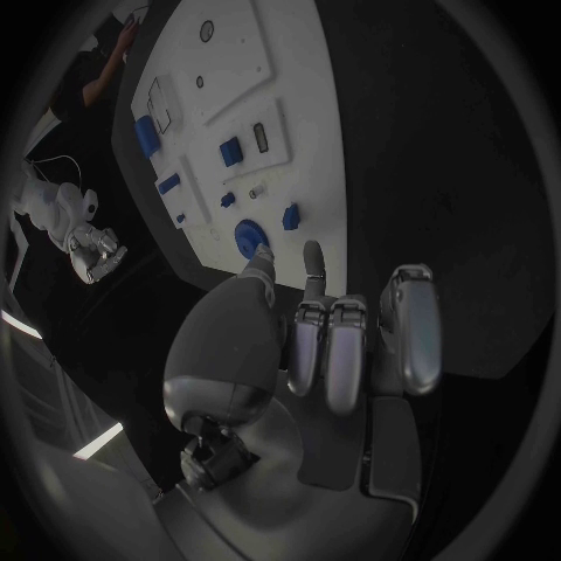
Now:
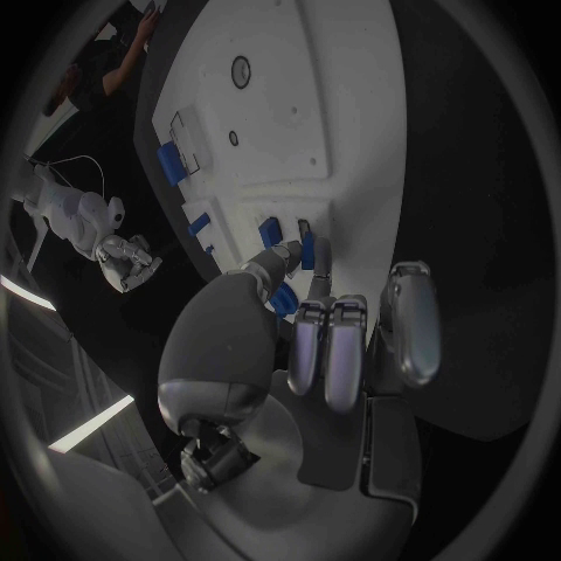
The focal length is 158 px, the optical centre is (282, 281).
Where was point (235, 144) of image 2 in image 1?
[201, 86]
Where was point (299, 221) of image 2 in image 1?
[254, 127]
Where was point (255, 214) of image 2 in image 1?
[218, 144]
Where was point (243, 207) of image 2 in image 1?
[208, 143]
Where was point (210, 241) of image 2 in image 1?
[181, 207]
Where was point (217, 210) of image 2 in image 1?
[186, 165]
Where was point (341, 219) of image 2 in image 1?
[290, 112]
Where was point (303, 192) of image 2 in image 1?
[256, 104]
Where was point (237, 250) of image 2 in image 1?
[206, 207]
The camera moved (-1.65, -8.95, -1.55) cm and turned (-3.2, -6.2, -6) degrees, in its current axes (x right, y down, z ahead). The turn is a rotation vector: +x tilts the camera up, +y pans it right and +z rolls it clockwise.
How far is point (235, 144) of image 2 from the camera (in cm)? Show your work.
In image 1: (201, 86)
Lens distortion: too large to triangulate
Depth ≈ 12.7 cm
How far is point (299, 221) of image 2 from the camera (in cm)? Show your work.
In image 1: (254, 127)
Lens distortion: too large to triangulate
Depth ≈ 13.9 cm
